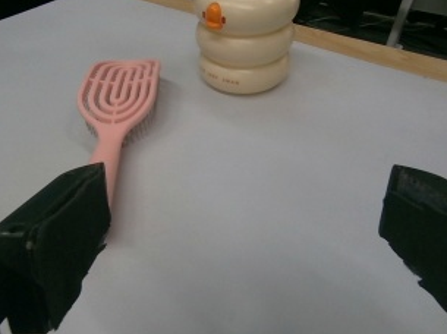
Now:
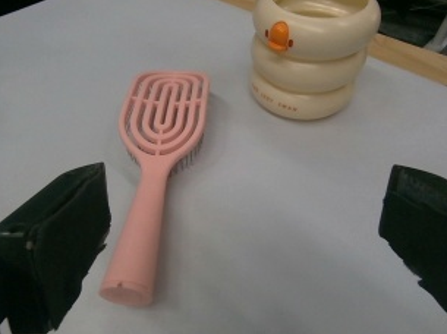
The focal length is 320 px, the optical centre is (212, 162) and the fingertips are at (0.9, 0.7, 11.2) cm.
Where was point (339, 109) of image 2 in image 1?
[277, 82]
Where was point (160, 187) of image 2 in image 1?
[114, 149]
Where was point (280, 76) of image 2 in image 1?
[221, 54]
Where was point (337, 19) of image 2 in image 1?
out of view
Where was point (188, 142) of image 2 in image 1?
[140, 111]
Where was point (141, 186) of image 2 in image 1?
[97, 150]
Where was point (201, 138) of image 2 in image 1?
[153, 109]
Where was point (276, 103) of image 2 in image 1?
[220, 79]
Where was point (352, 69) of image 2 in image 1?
[282, 43]
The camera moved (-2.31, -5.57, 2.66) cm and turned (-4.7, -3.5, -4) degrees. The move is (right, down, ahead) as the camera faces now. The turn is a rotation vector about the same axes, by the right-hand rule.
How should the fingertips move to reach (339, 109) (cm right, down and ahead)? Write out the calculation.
In image 1: (277, 82)
Lens distortion: small
With the camera's turn undone = (277, 82) rotated by (4.7, 3.5, 4) degrees = (306, 58)
Parallax in y = 58 - 109 = -51 px
Pixels from centre = 58 - 162 = -104 px
Depth = (focal length * move down - pixels from centre * move ahead) / parallax = (320 * (-5.57) - (-104) * 2.66) / (-51) = (-1782.4 - (-276.64)) / (-51) = -1505.76 / (-51) = 29.5 cm
Right of the camera = (x - centre x) * depth / focal length = (339 - 212) * 29.5 / 320 = 11.7 cm
Down from the camera = (y - centre y) * depth / focal length = (109 - 162) * 29.5 / 320 = -4.9 cm
Offset = (right, down, depth) - fingertips = (11.7, -4.9, 29.5) - (0.9, 0.7, 11.2) = (10.8, -5.6, 18.3) cm
Would the fingertips close on that exact spot? no
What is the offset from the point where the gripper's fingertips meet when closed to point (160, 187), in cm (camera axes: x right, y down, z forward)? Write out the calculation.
In image 1: (114, 149)
Lens distortion: small
With the camera's turn undone = (114, 149) rotated by (4.7, 3.5, 4) degrees = (136, 117)
Parallax in y = 117 - 187 = -70 px
Pixels from centre = 117 - 162 = -45 px
Depth = (focal length * move down - pixels from centre * move ahead) / parallax = (320 * (-5.57) - (-45) * 2.66) / (-70) = (-1782.4 - (-119.7)) / (-70) = -1662.7 / (-70) = 23.8 cm
Right of the camera = (x - centre x) * depth / focal length = (160 - 212) * 23.8 / 320 = -3.9 cm
Down from the camera = (y - centre y) * depth / focal length = (187 - 162) * 23.8 / 320 = 1.9 cm
Offset = (right, down, depth) - fingertips = (-3.9, 1.9, 23.8) - (0.9, 0.7, 11.2) = (-4.8, 1.2, 12.6) cm
Would the fingertips close on that exact spot? no
